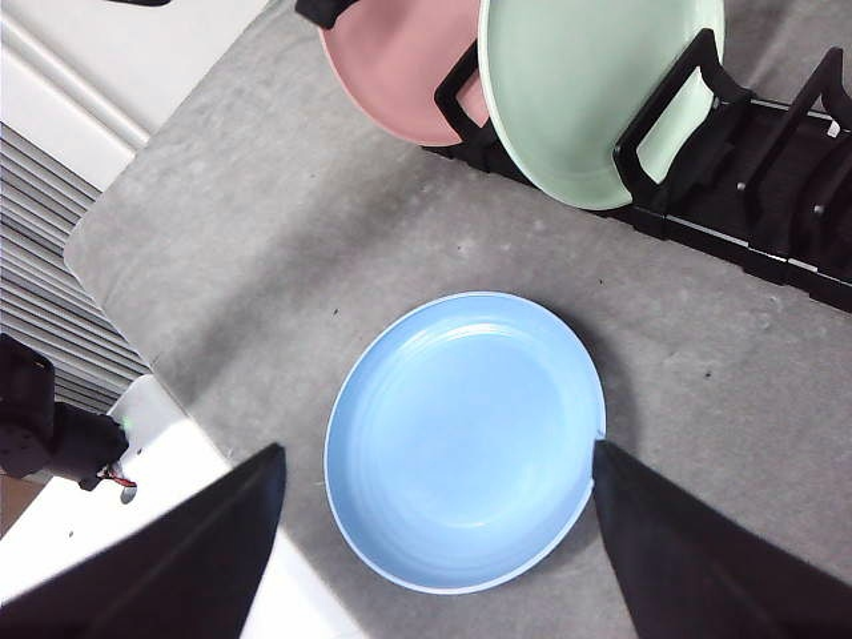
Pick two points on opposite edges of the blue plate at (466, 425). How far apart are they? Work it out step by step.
Real size ≈ 19.3 cm
Edge pixels: (429, 591), (497, 293)
Size in the image = sqrt((497 - 429)^2 + (591 - 293)^2) = 306 px
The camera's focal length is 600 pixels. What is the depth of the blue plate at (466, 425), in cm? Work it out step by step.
Depth = focal length * real size / size in the image = 600 * 19.3 / 306 = 37.8 cm
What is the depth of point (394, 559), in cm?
37.1
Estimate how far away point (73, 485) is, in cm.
56.3
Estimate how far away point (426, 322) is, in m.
0.44
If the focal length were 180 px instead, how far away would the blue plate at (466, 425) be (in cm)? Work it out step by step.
Depth = focal length * real size / size in the image = 180 * 19.3 / 306 = 11.4 cm
